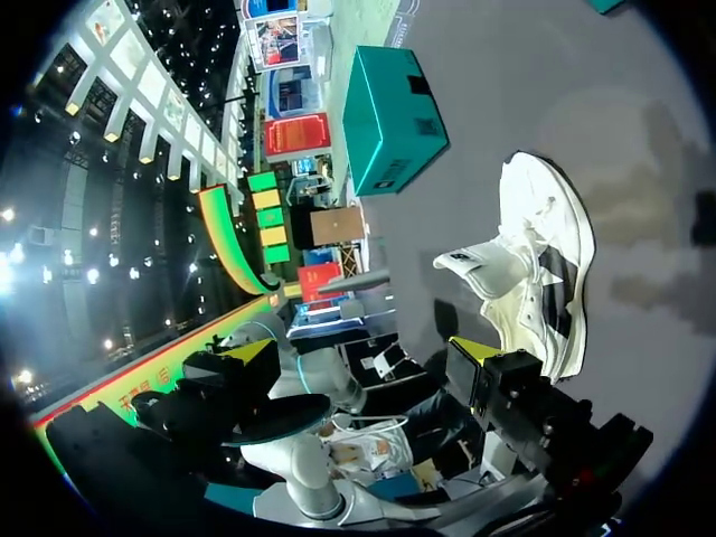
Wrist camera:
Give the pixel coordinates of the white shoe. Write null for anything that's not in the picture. (543, 270)
